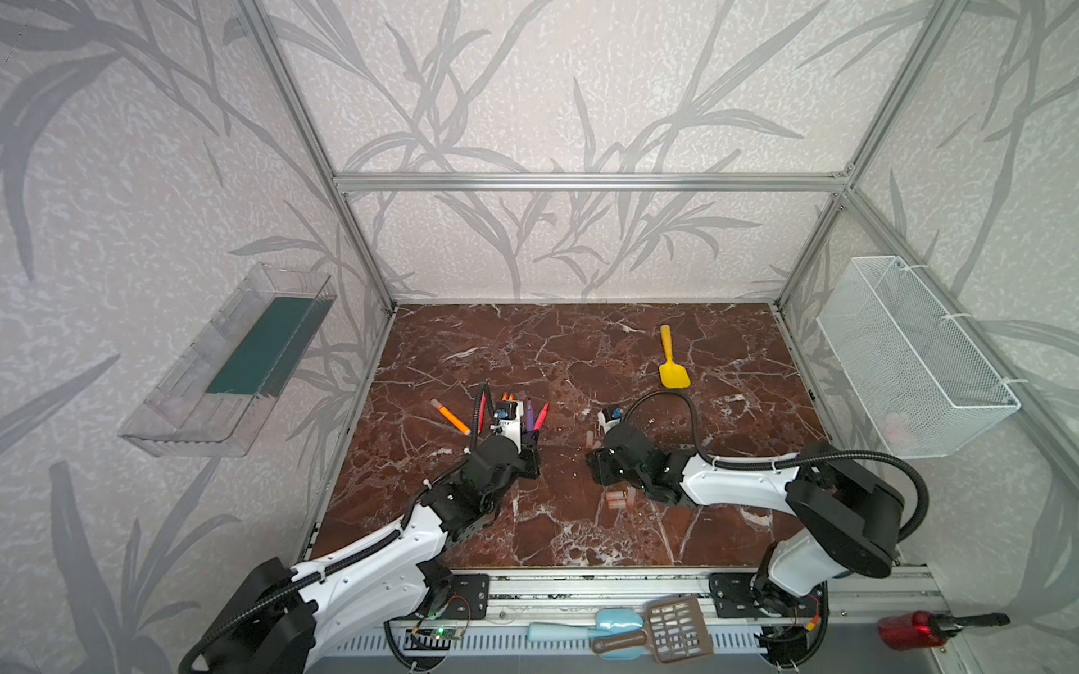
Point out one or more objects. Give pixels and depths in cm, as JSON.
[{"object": "orange highlighter lone", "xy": [462, 427], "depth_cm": 96.7}, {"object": "yellow plastic scoop", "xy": [672, 375], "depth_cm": 106.1}, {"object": "aluminium front rail", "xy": [552, 589], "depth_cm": 76.5}, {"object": "translucent pen cap lower two", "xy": [616, 499], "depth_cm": 87.0}, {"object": "brown slotted litter scoop", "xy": [679, 619], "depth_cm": 73.4}]
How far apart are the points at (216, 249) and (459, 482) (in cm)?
54.5
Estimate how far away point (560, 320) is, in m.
1.203
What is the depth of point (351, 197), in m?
1.009
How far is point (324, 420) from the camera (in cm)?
97.1
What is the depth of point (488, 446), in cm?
62.9
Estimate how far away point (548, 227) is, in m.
1.093
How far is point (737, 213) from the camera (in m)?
1.065
